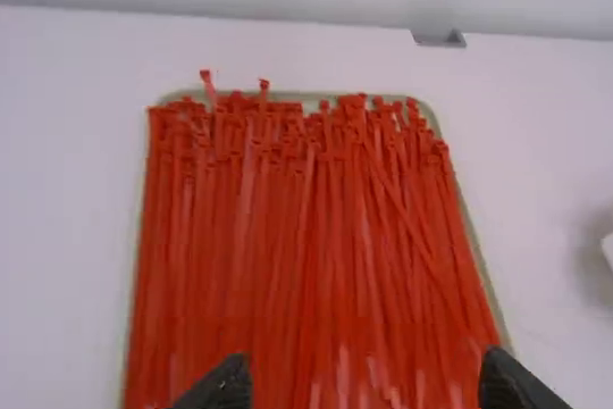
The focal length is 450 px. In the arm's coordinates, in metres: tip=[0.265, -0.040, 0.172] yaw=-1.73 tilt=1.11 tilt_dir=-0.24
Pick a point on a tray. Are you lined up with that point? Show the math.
Tray: at (483, 258)
Where the gripper would land, going straight down: below the image
Offset right in the image ≈ 0.130 m
Offset up in the image ≈ 0.159 m
Image right, in the arm's axes = (cos(yaw), sin(yaw)) = (cos(-1.73), sin(-1.73)) = (-0.159, -0.987)
Image up, in the arm's axes = (-sin(yaw), cos(yaw)) = (0.987, -0.159)
Move = offset right × image right + offset up × image up = 0.130 × (-0.159, -0.987) + 0.159 × (0.987, -0.159) = (0.136, -0.154) m
Goal = tip + move = (0.265, -0.040) + (0.136, -0.154) = (0.401, -0.194) m
Length of the move = √(0.136² + (-0.154)²) = 0.205 m
Lined up (within 0.02 m)? 0.205 ≥ 0.02, so no
